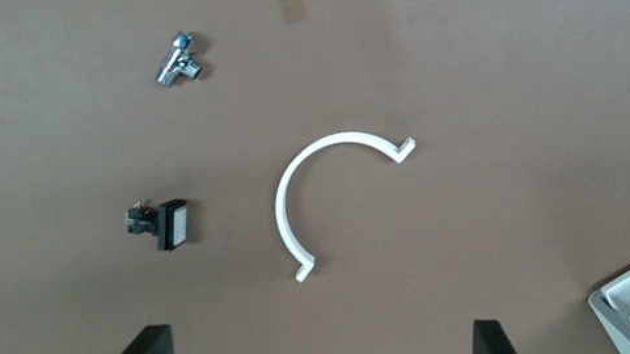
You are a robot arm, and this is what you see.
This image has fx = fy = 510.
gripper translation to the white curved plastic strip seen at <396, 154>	Right 0.051 meters; up 0.015 meters; forward 0.382 meters
